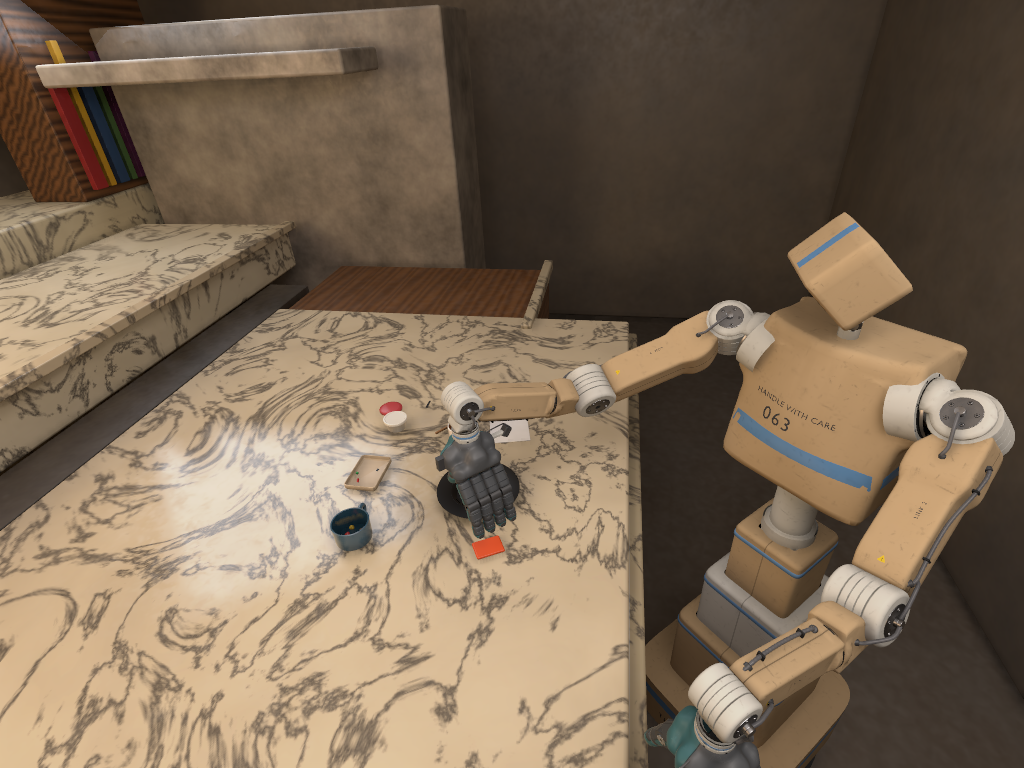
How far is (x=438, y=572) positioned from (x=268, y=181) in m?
2.731

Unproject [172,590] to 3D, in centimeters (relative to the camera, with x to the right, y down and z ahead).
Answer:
(-83.6, 50.9, 132.9)

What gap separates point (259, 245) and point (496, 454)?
227.5 cm

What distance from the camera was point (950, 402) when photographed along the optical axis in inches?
35.87

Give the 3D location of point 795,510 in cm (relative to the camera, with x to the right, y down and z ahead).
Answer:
(67.2, 30.0, 127.9)

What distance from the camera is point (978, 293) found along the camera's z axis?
2.146 m

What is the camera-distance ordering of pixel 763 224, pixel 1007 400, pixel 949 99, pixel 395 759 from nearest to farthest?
pixel 395 759
pixel 1007 400
pixel 949 99
pixel 763 224

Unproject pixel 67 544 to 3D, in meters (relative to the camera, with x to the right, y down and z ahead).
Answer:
(-1.213, 0.438, 1.471)

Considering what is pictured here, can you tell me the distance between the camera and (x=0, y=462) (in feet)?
5.682

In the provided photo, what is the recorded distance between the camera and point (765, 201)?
372.7 centimetres

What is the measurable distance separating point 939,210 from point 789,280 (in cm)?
155.3

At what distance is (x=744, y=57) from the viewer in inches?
130.35

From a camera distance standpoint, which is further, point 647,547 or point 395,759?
point 647,547

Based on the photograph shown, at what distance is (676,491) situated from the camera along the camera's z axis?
270.8cm

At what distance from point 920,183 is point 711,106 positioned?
4.537ft

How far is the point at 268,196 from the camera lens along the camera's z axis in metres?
3.185

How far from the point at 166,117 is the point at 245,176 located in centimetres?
50.0

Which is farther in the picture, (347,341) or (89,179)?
(89,179)

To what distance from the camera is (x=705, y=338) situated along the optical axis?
122.4cm

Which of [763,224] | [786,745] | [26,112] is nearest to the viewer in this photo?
[786,745]

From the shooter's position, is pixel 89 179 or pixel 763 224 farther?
pixel 763 224

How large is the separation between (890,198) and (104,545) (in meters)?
3.725

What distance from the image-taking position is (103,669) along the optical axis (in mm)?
1165
